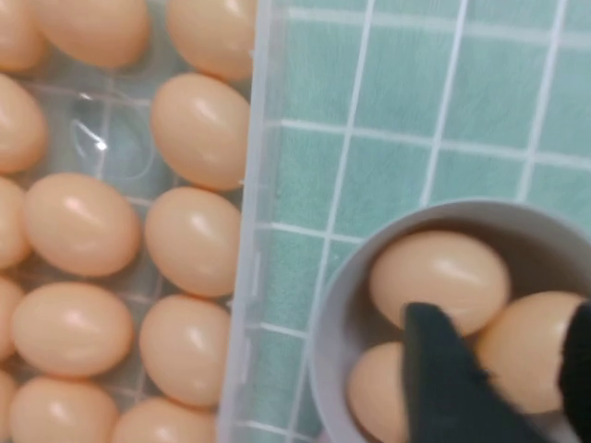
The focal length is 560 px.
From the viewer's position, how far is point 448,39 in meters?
0.245

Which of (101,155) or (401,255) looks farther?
(101,155)

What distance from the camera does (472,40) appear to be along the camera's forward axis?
243 mm

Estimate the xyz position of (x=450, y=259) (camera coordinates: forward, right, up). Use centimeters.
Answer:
(21.0, 5.7, -1.2)

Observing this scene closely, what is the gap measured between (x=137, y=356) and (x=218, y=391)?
58 millimetres

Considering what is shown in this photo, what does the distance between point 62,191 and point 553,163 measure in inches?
8.28

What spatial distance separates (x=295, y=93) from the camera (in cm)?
26.0

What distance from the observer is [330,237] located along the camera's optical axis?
0.264 m

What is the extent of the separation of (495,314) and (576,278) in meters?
0.039

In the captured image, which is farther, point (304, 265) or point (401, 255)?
point (304, 265)

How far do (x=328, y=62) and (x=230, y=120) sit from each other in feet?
0.188

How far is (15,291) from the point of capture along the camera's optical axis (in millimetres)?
270

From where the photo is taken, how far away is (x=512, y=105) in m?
0.241

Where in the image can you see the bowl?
[338, 305]

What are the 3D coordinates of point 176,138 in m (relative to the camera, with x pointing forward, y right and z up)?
(0.231, -0.050, 0.036)

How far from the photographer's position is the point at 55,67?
0.278 m

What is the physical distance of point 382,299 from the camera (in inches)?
8.70
